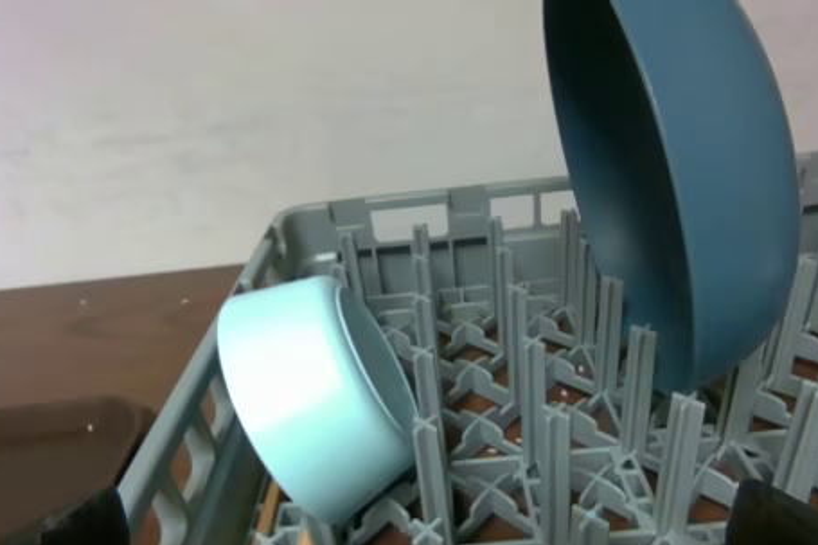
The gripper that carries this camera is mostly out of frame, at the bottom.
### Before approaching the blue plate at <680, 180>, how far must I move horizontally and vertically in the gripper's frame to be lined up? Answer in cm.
The in-plane displacement from the gripper axis to the blue plate at <680, 180> amounts to 7.3 cm right and 3.7 cm up.

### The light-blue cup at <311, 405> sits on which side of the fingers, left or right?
That's left.

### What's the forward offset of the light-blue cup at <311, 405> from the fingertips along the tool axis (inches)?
4.7 in in the pointing direction.

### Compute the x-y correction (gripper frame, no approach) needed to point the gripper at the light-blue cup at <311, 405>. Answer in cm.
To center the light-blue cup at <311, 405> on the tool axis, the gripper moves 4.7 cm left and 5.2 cm down.

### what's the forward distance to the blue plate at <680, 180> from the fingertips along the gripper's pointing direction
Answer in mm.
The blue plate at <680, 180> is 103 mm ahead.

